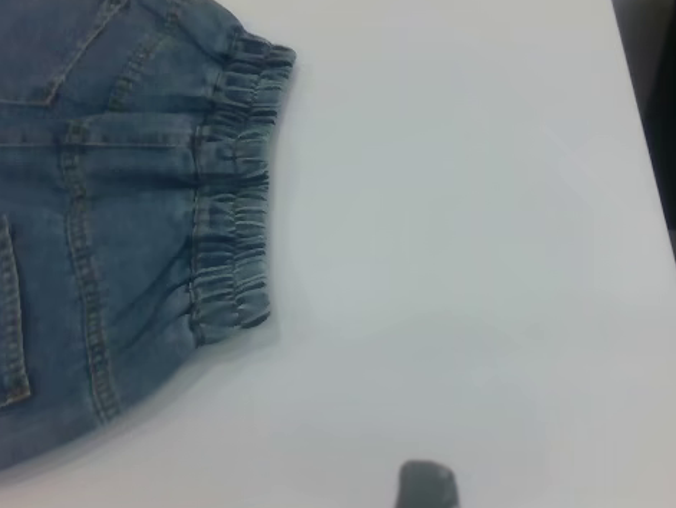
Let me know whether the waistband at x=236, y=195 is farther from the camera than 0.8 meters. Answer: no
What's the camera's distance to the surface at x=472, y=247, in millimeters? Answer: around 511 millimeters
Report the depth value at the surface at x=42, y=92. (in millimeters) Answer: around 560 millimeters
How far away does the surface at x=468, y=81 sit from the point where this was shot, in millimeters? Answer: around 590 millimeters
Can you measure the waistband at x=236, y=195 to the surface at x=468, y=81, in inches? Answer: around 7.2 inches
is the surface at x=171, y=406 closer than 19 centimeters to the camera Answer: no
